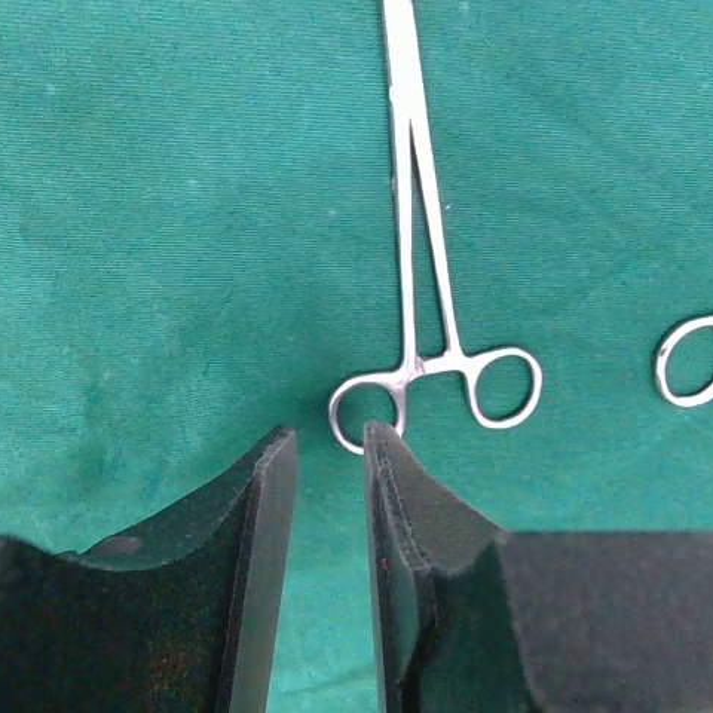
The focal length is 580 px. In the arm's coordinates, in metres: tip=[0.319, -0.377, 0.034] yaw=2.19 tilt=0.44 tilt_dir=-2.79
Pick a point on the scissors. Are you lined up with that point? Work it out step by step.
Scissors: pixel (406, 85)
Spot straight below the gripper: (325, 412)
Error right in the image ~ 0.019 m
Error up in the image ~ 0.081 m
Image right, in the arm's axes = (cos(yaw), sin(yaw)) = (cos(2.19), sin(2.19)) = (-0.580, 0.814)
Image up, in the arm's axes = (-sin(yaw), cos(yaw)) = (-0.814, -0.580)
Move = error right * image right + error up * image up = 0.019 * (-0.580, 0.814) + 0.081 * (-0.814, -0.580) = (-0.077, -0.032) m
Target = tip + move = (0.319, -0.377) + (-0.077, -0.032) = (0.242, -0.409) m
Length of the move = sqrt((-0.077)**2 + (-0.032)**2) = 0.083 m
Lined up (within 0.02 m)? 0.083 >= 0.02, so no
